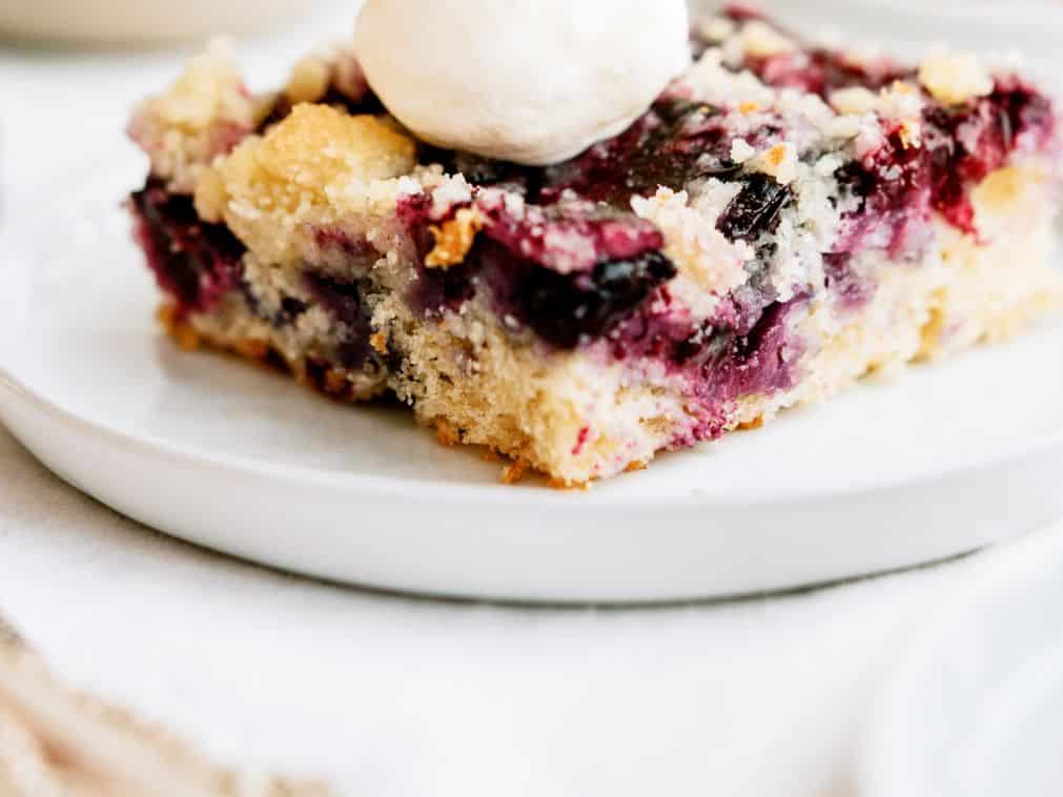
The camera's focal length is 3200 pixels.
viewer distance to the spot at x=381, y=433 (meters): 0.326
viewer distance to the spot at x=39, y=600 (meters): 0.302
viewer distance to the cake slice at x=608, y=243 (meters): 0.309
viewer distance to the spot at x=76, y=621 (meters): 0.299
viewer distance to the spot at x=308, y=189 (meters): 0.331
